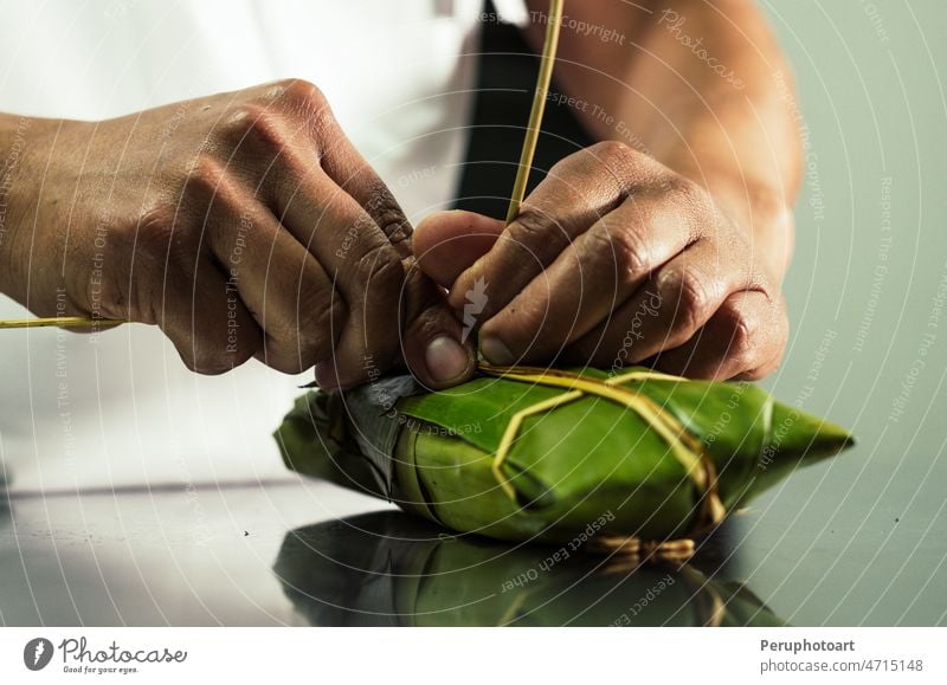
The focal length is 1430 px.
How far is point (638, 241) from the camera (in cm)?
49.4
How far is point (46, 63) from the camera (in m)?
0.637
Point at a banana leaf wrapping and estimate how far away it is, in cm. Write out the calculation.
Pixel: (560, 450)
Endpoints: (281, 445), (839, 450)
Apparent size = sqrt((839 - 281)^2 + (450 - 445)^2) = 558 px
True size: about 18.0 cm
Depth = focal length * true size / apparent size = 1430 * 18.0 / 558 = 46.1 cm
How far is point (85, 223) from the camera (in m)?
0.508
